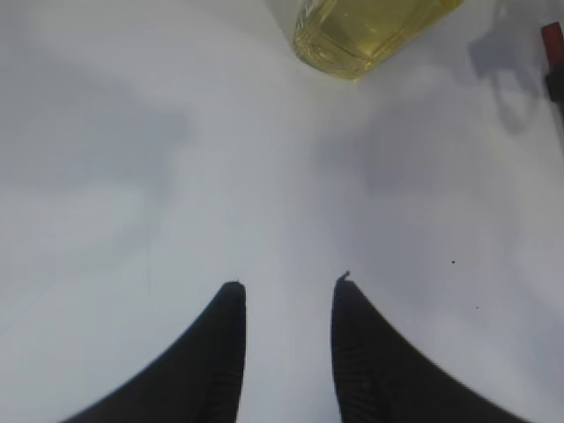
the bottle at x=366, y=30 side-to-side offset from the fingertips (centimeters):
right by 4.6
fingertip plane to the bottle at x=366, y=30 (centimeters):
17.3
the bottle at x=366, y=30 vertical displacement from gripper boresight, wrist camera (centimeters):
up by 7.2
